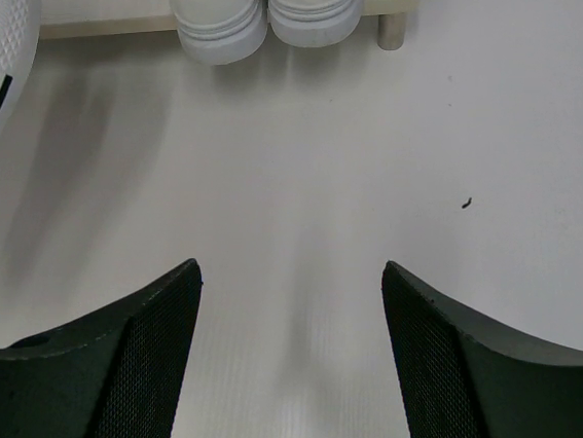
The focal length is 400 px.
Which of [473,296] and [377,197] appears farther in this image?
[377,197]

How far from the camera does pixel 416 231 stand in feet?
1.022

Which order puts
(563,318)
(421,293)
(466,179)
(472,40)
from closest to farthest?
(421,293) < (563,318) < (466,179) < (472,40)

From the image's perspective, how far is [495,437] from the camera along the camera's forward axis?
67 mm

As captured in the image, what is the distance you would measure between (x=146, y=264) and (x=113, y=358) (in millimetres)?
269

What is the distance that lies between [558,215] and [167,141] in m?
0.334

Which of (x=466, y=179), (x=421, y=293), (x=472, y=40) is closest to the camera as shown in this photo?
(x=421, y=293)

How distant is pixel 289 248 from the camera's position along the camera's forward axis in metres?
0.323

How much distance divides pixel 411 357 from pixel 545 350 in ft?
0.157

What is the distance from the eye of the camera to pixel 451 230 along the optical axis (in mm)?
308

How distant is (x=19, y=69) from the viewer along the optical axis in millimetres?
221

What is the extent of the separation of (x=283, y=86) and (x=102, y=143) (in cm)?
18.1

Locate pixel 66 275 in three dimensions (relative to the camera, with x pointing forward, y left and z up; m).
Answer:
(0.345, 0.193, -0.048)

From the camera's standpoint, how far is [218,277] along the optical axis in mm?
324

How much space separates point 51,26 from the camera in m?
0.361

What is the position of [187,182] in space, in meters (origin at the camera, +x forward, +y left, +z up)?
(0.357, 0.092, 0.032)

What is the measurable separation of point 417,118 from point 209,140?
18.5 cm

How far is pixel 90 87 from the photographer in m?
0.412

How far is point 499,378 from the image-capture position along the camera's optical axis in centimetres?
6.5

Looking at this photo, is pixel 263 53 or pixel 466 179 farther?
pixel 263 53

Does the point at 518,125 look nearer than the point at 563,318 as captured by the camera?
No

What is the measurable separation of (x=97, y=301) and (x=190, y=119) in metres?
0.181

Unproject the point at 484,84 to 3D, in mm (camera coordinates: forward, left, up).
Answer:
(346, -167, 116)
